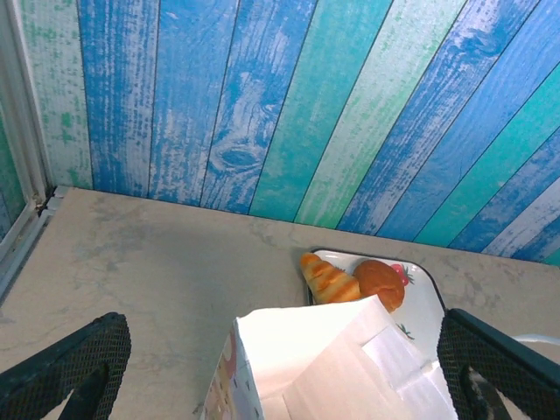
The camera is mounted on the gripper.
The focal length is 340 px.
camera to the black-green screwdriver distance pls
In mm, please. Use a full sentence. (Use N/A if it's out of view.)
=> N/A
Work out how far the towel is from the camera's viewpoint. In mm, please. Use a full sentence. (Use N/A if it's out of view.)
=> N/A
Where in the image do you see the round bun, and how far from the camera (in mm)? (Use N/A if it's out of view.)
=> (379, 283), 569 mm
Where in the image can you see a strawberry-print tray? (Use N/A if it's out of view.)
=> (424, 293)
